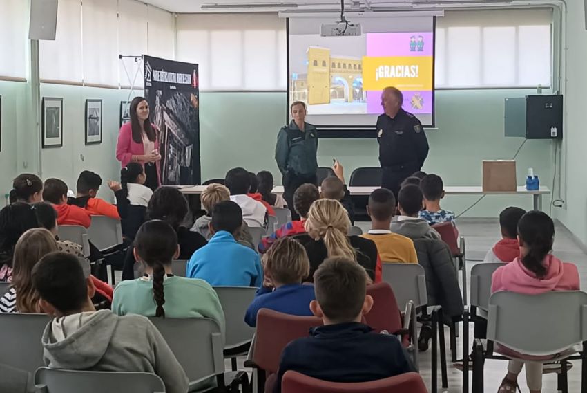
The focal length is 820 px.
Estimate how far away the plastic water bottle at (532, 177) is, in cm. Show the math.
Edge pixels: (531, 167), (531, 190)
True size ≈ 24.2 cm
Apparent size = 190 − 167 = 23 px
Distance from the camera = focal length × true size ÷ apparent size = 820 × 24.2 ÷ 23 = 862.8 cm
